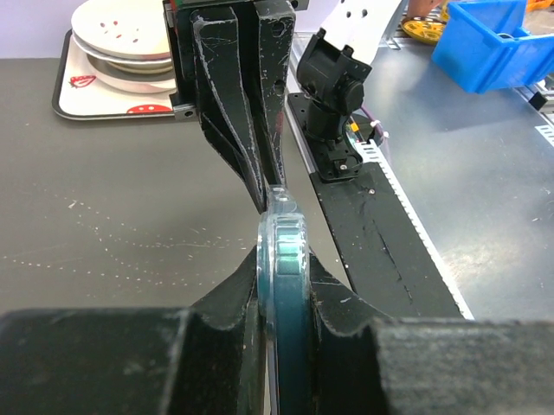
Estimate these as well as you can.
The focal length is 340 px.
Query: How far away from the viewer does the spot at pixel (99, 231) sit (cm)? Return JSON.
Result: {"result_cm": 39.7}
Query: Depth estimate for the spot at pixel (498, 283), please. Measure in cm. Return JSON.
Result: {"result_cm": 42.4}
Query: Let me know the depth of the spot at pixel (278, 152). Measure in cm. Return JSON.
Result: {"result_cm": 21.6}
Query: please estimate depth for the spot at pixel (145, 230)
Measure in cm. Return JSON.
Result: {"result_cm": 40.6}
